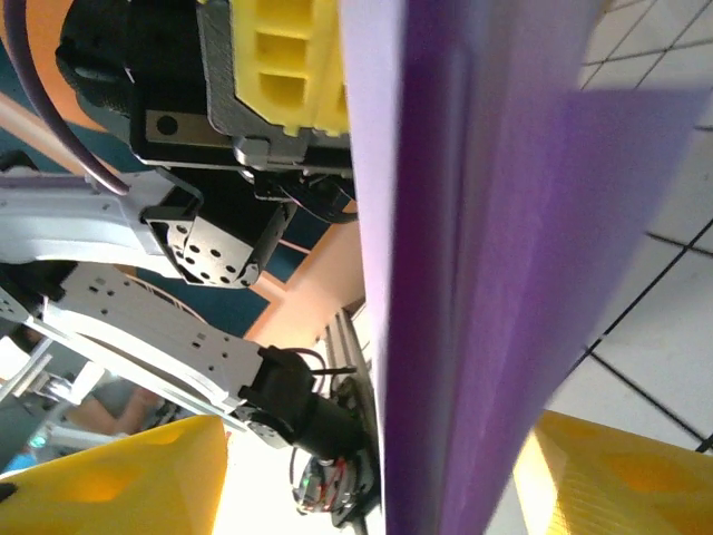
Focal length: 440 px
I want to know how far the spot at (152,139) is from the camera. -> Approx. 13.1 cm
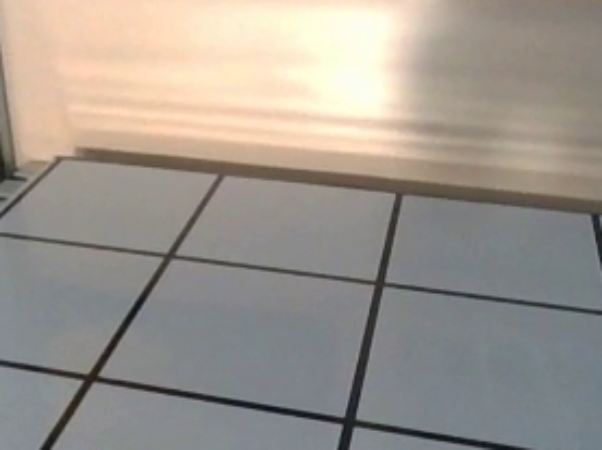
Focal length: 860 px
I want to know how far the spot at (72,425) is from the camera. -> Approx. 29.7 cm
